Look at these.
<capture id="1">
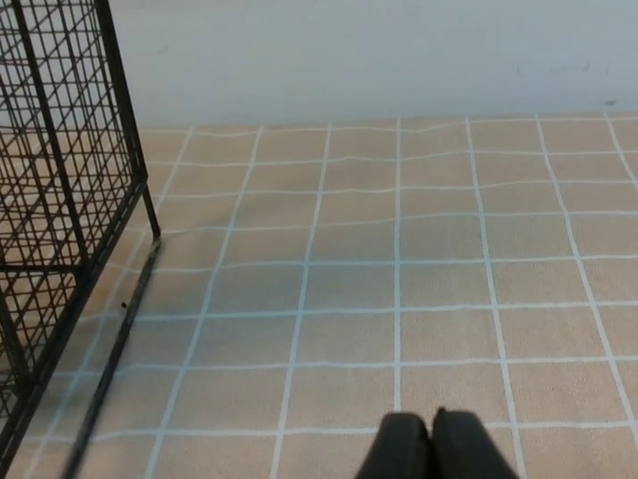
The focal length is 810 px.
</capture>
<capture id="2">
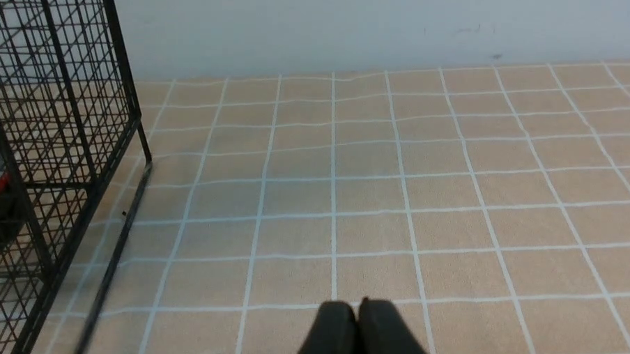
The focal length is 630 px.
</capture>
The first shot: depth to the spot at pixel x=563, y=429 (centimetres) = 33
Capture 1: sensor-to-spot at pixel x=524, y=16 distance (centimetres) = 56
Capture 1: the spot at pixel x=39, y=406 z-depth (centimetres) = 37
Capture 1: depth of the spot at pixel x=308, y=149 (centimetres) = 58
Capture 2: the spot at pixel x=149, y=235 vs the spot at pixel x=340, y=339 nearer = spot at pixel x=340, y=339
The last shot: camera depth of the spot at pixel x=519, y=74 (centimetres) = 58
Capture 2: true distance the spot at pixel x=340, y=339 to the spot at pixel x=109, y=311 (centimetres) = 29
